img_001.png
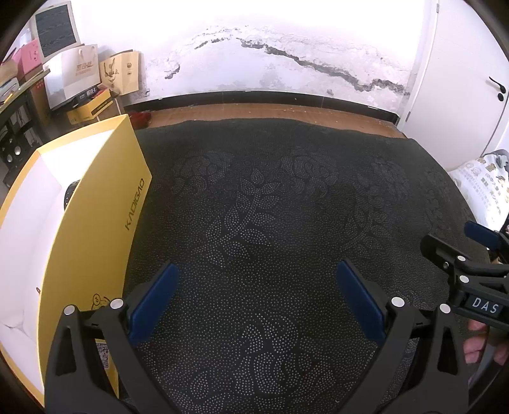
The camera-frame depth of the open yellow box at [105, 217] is 14.4 cm.
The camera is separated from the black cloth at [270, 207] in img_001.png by 23.5 cm.
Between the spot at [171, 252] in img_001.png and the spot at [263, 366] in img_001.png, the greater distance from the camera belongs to the spot at [171, 252] in img_001.png.
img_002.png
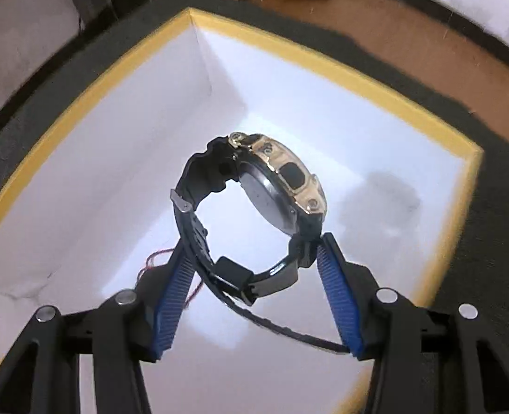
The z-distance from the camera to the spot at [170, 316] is 8.4 cm.
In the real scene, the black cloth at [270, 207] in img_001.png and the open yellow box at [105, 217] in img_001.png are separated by 18.4 cm, point to point.
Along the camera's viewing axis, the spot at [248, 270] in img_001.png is 18.9 cm out.
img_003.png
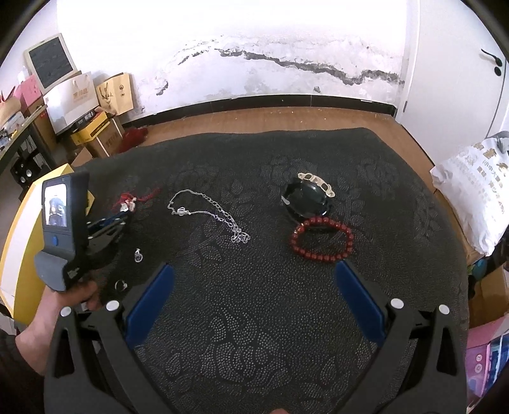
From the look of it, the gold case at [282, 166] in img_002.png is 10.3 cm from the camera.
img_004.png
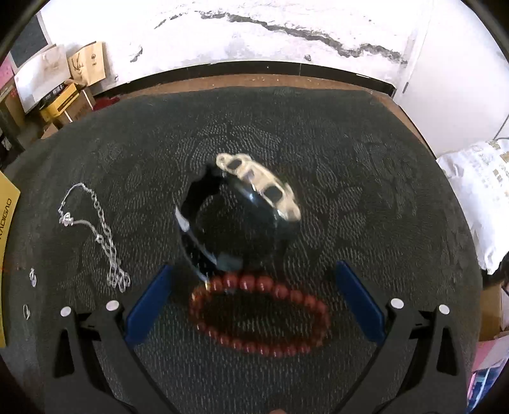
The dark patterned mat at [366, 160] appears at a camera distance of 15.8 cm.
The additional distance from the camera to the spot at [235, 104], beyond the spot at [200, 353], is 10.8 cm.
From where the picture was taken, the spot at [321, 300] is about 10.3 cm away.
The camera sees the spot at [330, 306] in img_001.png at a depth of 16.5 cm.
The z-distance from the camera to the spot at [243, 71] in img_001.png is 116.9 cm.
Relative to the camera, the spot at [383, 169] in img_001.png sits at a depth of 29.5 cm.
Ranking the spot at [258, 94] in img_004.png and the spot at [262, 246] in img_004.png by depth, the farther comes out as the spot at [258, 94] in img_004.png.
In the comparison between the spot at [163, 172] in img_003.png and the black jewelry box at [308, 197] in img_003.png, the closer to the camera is the black jewelry box at [308, 197] in img_003.png.
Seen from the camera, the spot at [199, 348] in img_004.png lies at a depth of 8.9 cm.
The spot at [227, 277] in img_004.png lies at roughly 8.4 cm from the camera.
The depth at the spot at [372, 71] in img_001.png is 107.8 cm.
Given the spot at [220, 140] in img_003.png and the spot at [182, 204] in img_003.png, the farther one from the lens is the spot at [220, 140] in img_003.png.
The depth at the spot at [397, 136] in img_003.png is 111.2 cm.
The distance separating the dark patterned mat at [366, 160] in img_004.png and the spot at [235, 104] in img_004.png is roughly 15.0 cm.
